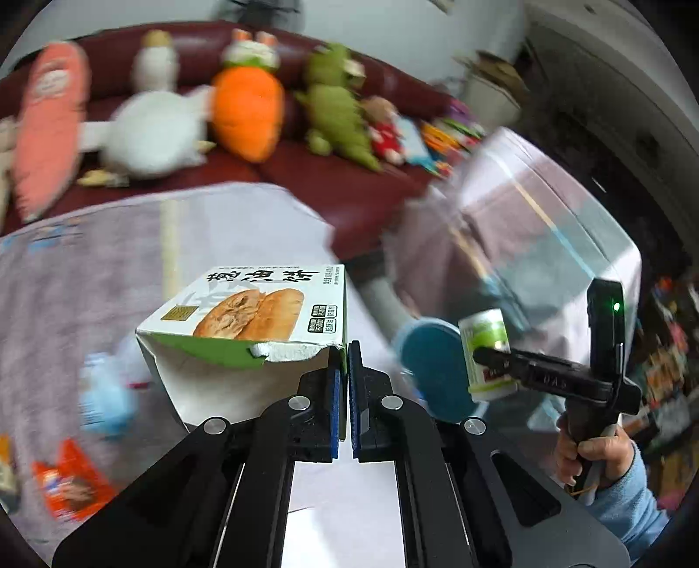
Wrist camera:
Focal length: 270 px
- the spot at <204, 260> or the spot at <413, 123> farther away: spot at <413, 123>
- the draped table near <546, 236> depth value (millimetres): 453
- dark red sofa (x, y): <349, 184>
